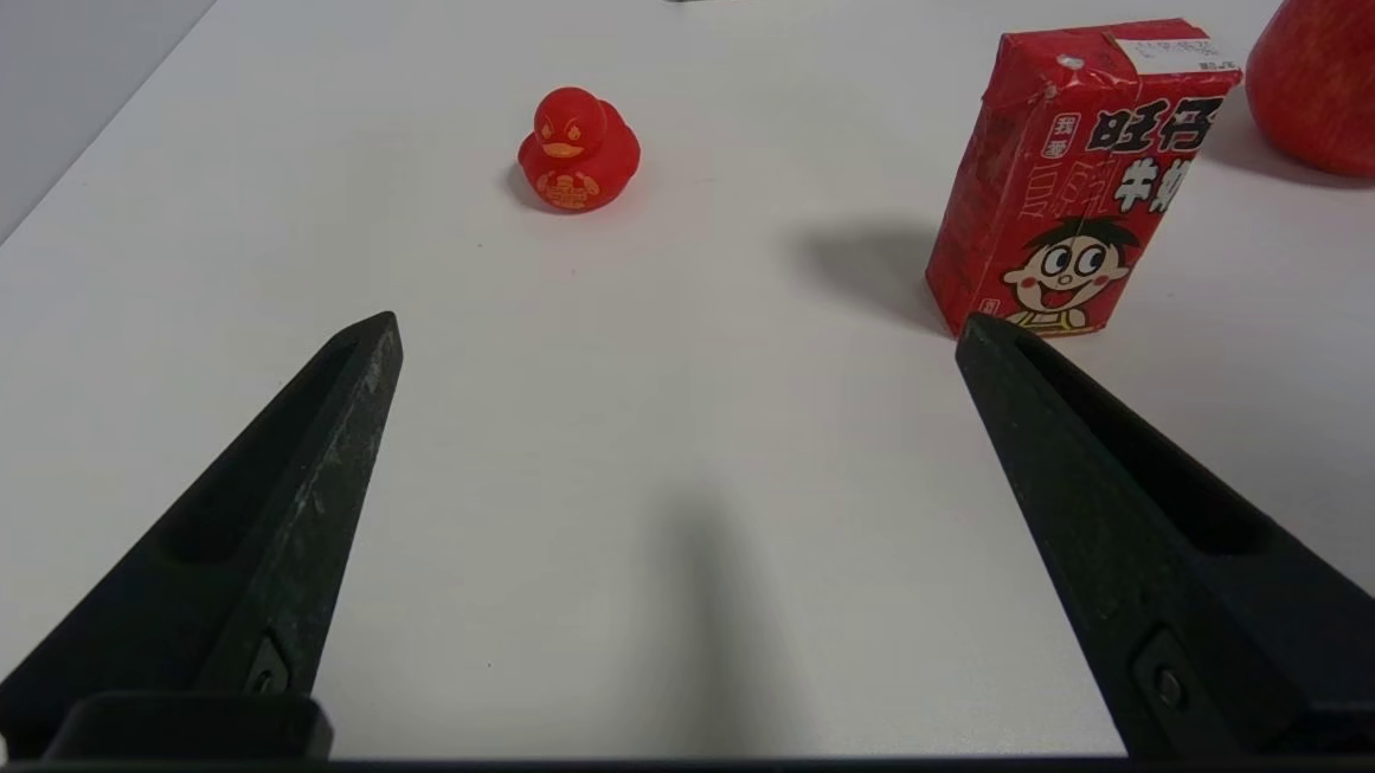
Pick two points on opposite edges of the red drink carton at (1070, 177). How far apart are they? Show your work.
True span ≈ 6.6 cm
Edge pixels: (975, 126), (1158, 225)
Span in the image = √((1158 − 975)² + (225 − 126)²) = 208 px
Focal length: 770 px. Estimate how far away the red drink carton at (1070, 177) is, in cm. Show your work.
Distance = focal length × true span / span in the image = 770 × 6.6 / 208 = 24.4 cm
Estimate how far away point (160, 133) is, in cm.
42.3
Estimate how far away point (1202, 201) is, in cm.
32.6
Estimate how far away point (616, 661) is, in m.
0.21
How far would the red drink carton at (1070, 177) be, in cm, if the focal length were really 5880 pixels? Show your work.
Distance = focal length × true span / span in the image = 5880 × 6.6 / 208 = 186.6 cm
